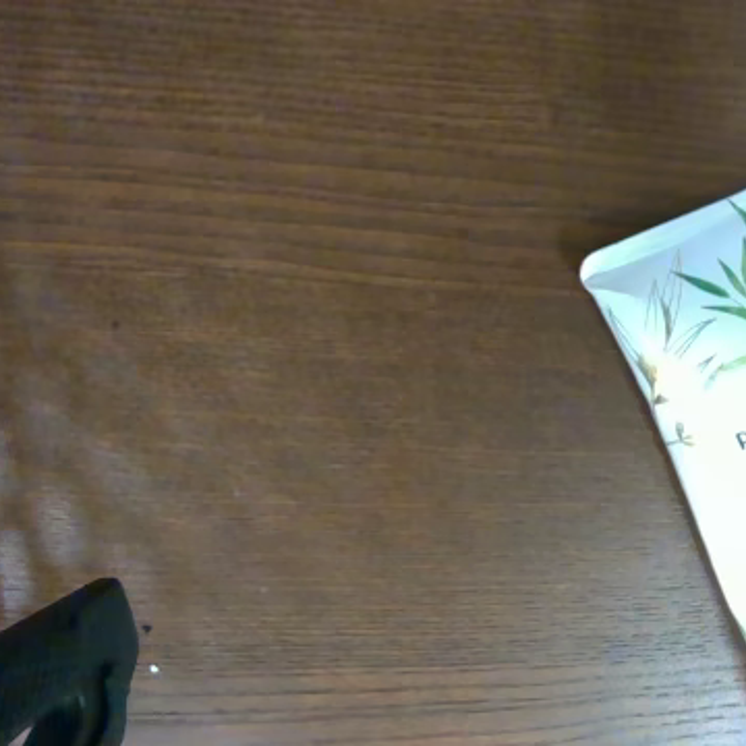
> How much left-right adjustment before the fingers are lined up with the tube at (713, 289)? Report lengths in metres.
Roughly 0.072 m right.
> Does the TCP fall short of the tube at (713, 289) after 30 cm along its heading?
no
